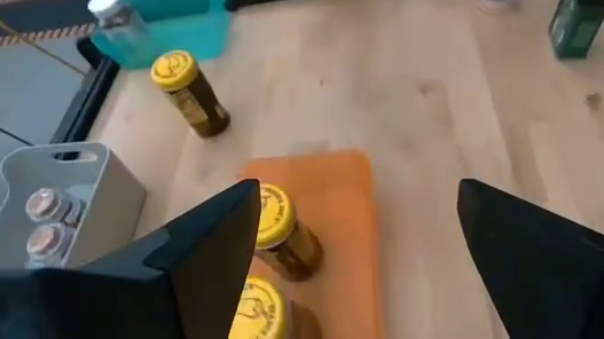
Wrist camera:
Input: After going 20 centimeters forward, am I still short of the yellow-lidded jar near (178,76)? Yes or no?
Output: Yes
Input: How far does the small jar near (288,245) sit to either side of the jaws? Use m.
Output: Left 0.04 meters
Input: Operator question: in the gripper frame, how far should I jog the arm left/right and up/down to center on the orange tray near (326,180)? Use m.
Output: Left 0.01 meters, down 0.11 meters
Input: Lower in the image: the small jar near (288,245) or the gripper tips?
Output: The small jar near (288,245)
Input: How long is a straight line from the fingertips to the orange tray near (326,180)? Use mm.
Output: 263 millimeters
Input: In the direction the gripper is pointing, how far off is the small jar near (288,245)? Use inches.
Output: 5 inches
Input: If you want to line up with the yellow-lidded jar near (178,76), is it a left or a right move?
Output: Left
